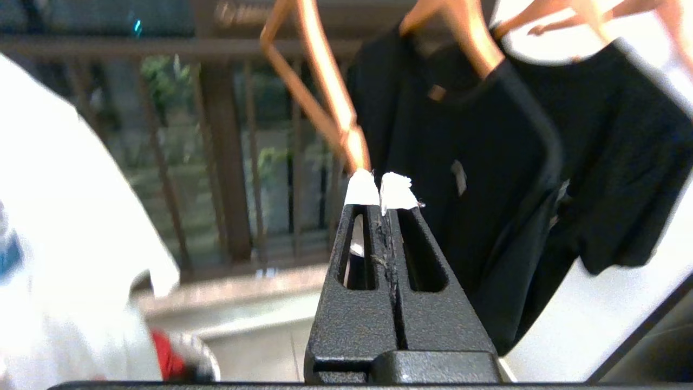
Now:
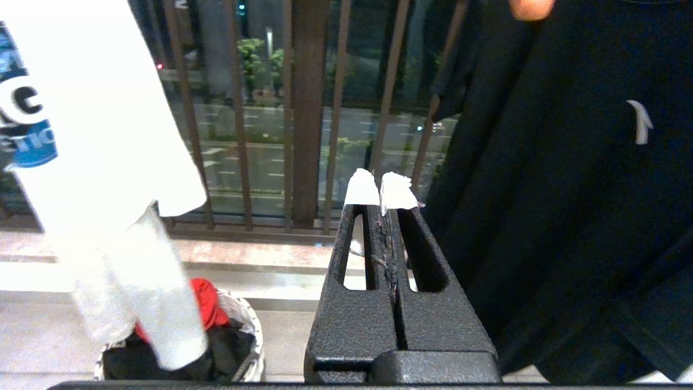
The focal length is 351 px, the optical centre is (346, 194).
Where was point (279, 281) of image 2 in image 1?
[227, 315]
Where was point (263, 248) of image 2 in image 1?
[206, 285]
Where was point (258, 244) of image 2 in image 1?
[200, 281]
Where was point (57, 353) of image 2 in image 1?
out of view
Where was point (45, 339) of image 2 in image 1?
out of view
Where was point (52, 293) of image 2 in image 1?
out of view
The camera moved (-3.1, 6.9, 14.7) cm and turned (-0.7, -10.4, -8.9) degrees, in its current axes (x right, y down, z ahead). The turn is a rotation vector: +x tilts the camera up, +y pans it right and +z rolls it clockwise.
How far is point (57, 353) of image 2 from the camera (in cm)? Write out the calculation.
In image 1: out of view, so can't triangulate
Estimated depth ≈ 113.1 cm
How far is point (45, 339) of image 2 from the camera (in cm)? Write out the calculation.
In image 1: out of view, so can't triangulate
Estimated depth ≈ 115.8 cm
